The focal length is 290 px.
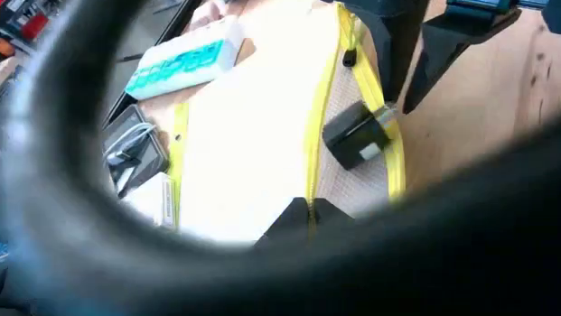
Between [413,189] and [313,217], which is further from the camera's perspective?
[413,189]

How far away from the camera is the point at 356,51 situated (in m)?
0.273

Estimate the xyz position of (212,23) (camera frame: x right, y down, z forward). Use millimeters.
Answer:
(-95, -188, 410)

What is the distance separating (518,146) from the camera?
0.585 feet

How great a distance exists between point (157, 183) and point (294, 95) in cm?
16.9

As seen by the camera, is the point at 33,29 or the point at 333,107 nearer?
the point at 333,107

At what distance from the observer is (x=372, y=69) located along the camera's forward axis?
25.7 centimetres

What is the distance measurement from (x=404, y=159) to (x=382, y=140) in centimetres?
2.6

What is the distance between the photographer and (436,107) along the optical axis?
21.9 cm

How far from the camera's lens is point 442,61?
16.4 centimetres

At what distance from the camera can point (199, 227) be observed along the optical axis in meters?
0.265

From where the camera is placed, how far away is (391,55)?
0.186 metres

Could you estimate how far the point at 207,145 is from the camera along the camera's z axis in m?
0.311

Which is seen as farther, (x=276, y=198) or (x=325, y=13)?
(x=325, y=13)

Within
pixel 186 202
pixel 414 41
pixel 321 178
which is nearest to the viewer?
pixel 414 41

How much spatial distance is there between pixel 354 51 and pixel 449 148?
12.8cm

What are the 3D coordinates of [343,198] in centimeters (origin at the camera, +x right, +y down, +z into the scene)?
(4.7, 3.0, 21.8)

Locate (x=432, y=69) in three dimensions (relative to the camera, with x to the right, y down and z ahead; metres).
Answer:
(0.090, -0.053, 0.172)

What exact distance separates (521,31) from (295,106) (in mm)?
185

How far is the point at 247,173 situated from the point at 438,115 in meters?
0.164

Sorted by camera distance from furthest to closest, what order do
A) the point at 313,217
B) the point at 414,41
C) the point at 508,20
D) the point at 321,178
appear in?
the point at 321,178
the point at 414,41
the point at 508,20
the point at 313,217

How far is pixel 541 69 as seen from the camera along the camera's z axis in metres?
0.195

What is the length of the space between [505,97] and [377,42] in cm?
9.9
